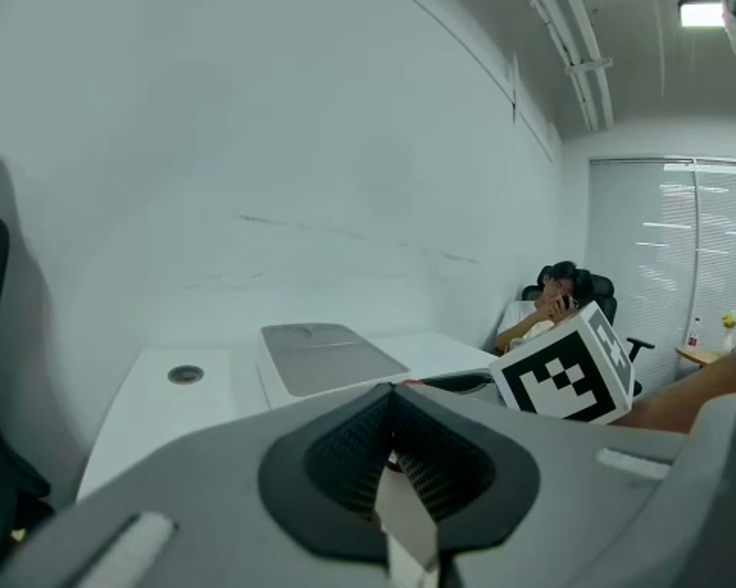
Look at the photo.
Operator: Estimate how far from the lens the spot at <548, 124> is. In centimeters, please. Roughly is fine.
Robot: Measured from the camera, the spot at <548, 124> is 145 centimeters away.
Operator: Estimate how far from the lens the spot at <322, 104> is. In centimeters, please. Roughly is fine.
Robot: Measured from the camera, the spot at <322, 104> is 51 centimeters away.
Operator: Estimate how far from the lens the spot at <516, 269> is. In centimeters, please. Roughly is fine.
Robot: Measured from the camera, the spot at <516, 269> is 132 centimeters away.
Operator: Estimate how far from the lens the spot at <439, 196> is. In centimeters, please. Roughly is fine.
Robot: Measured from the camera, the spot at <439, 196> is 81 centimeters away.
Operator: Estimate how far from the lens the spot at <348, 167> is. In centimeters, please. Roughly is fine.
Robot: Measured from the camera, the spot at <348, 167> is 59 centimeters away.
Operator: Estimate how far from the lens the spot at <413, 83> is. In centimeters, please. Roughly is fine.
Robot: Measured from the camera, the spot at <413, 83> is 63 centimeters away.
